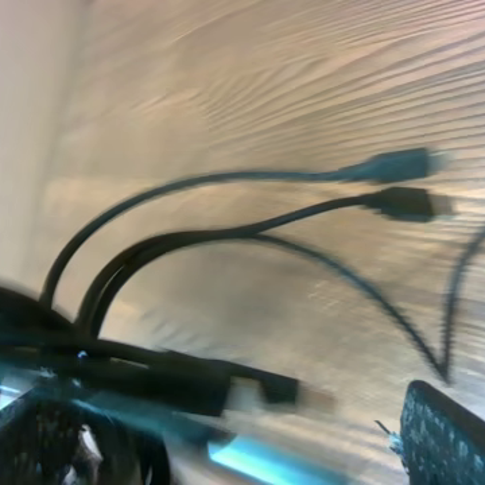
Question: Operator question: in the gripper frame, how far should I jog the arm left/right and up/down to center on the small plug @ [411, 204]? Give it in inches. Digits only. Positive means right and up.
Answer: [4.5, -1.4]

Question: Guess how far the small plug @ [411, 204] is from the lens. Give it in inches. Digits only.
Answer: 12.3

